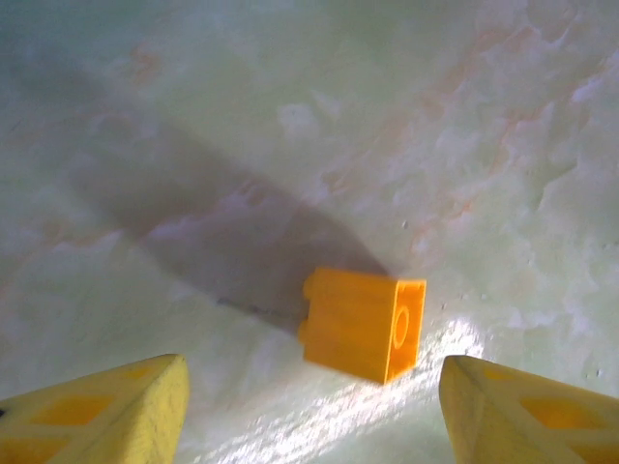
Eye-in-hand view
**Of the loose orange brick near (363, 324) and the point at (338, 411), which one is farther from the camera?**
point at (338, 411)

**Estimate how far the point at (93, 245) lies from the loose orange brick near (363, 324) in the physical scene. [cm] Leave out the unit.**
9.2

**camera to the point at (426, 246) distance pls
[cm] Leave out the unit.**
14.6

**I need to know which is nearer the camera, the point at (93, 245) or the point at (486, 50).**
point at (93, 245)

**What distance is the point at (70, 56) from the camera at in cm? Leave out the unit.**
12.6

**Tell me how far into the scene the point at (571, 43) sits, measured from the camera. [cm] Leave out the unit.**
16.0

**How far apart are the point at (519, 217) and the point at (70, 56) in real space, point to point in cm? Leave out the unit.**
17.6

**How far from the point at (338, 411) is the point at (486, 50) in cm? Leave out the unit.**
15.3

